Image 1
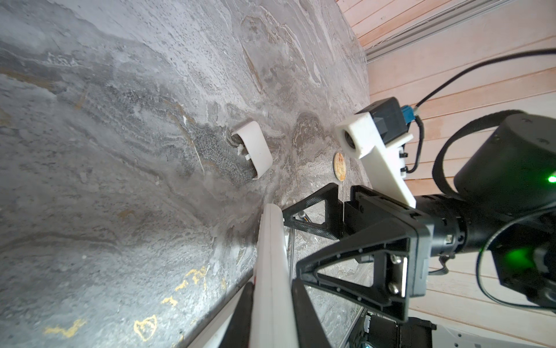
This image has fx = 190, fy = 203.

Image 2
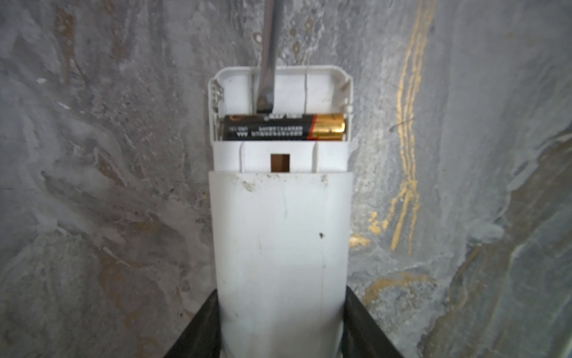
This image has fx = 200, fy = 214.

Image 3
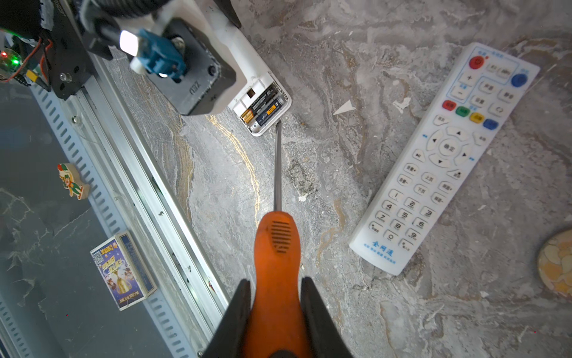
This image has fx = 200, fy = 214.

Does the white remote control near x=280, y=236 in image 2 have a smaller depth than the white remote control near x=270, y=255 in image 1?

yes

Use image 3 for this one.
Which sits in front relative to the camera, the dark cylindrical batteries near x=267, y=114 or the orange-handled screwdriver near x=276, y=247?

the orange-handled screwdriver

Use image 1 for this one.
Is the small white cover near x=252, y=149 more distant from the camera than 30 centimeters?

no

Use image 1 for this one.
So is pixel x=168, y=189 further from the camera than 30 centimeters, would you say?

no

